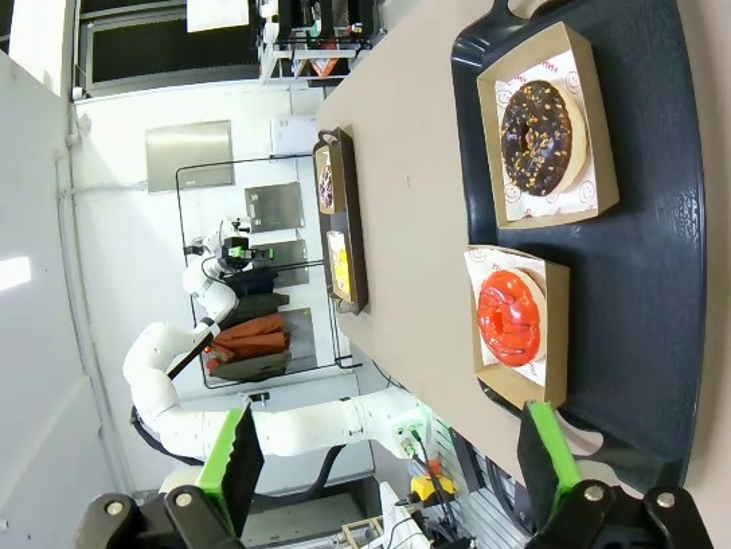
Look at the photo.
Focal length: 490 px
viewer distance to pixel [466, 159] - 0.49 m
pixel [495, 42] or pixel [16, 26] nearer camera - pixel [495, 42]
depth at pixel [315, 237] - 4.63 m
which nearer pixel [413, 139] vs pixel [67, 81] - pixel [413, 139]
